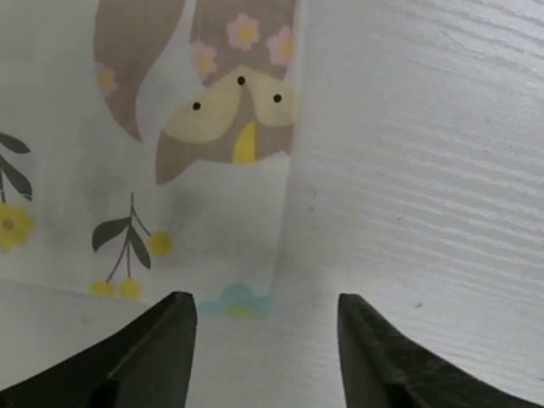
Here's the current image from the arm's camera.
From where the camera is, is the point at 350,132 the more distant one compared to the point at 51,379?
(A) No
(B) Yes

(B) Yes

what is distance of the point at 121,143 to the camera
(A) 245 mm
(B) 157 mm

(B) 157 mm

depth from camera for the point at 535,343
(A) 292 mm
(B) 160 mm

(B) 160 mm

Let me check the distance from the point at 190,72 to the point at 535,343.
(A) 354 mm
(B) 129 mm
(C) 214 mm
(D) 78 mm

(B) 129 mm

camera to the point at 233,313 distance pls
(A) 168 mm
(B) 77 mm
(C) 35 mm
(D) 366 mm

(A) 168 mm

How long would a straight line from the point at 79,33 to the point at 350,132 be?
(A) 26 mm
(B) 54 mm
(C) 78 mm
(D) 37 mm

(C) 78 mm

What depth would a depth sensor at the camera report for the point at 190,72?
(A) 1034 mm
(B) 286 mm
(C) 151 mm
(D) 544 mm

(C) 151 mm

